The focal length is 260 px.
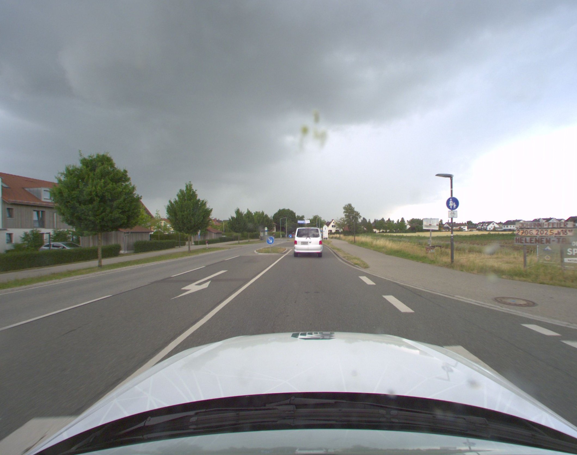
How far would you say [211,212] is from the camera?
95.8ft

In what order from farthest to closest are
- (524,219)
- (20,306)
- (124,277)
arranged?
(124,277), (524,219), (20,306)

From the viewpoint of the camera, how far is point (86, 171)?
678 inches

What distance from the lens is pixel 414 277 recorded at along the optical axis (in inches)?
344

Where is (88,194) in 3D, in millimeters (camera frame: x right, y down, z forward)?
(-11294, -1853, 16069)

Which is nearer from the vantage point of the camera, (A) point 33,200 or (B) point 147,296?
(B) point 147,296

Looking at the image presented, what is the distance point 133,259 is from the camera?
78.1ft

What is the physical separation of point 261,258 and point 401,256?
8931 mm

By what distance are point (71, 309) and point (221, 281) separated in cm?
361

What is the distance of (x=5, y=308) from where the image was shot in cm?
649

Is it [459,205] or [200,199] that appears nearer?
[459,205]

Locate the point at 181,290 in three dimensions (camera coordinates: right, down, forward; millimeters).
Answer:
(-2860, 1719, 7420)

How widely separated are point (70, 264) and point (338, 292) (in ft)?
73.3

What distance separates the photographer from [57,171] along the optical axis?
16711 millimetres

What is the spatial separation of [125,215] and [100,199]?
1.55 meters

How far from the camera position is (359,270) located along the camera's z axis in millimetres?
10696

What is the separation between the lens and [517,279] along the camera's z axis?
25.9ft

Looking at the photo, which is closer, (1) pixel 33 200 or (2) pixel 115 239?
(2) pixel 115 239

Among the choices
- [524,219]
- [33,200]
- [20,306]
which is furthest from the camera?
[33,200]

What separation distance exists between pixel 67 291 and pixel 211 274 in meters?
4.06

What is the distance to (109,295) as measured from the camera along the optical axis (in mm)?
7262

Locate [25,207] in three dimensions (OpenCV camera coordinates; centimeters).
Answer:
(-3179, -229, 3501)

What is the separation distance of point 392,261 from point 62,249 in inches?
958
